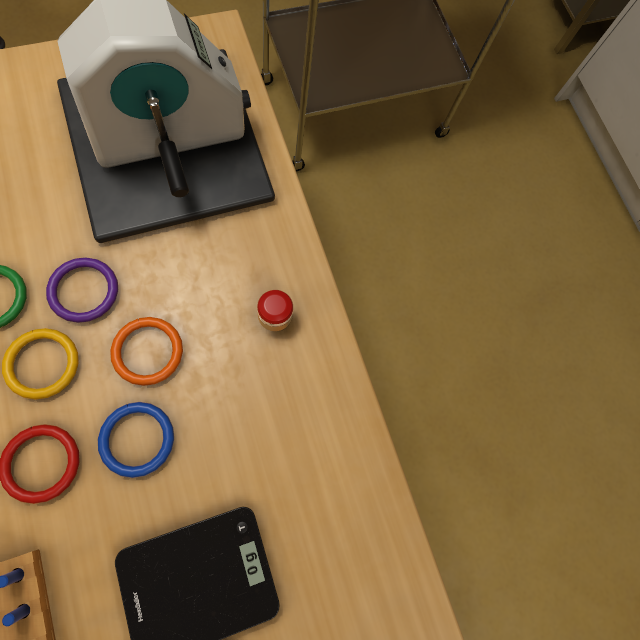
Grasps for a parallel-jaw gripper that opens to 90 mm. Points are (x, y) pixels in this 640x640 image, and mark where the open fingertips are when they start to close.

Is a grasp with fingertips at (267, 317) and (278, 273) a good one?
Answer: No

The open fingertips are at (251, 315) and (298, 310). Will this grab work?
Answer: Yes

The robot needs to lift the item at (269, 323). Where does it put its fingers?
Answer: [[251, 309], [298, 312]]

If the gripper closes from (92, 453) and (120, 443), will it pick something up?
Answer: Yes

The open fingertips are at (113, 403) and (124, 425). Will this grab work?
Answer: Yes

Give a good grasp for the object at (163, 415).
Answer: [[142, 421], [150, 396]]

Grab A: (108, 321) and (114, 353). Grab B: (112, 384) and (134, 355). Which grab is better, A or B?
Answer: B

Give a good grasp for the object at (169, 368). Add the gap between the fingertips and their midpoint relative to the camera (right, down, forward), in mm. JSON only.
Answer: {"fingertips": [[115, 381], [134, 363]], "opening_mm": 43, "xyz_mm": [-332, 89, 858]}

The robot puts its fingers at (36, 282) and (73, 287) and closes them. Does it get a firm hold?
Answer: Yes

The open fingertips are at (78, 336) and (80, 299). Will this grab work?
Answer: Yes

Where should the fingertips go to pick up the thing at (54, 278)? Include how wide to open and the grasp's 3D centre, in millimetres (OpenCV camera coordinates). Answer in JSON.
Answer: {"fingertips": [[50, 319], [70, 302]], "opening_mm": 43, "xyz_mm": [-451, -16, 877]}

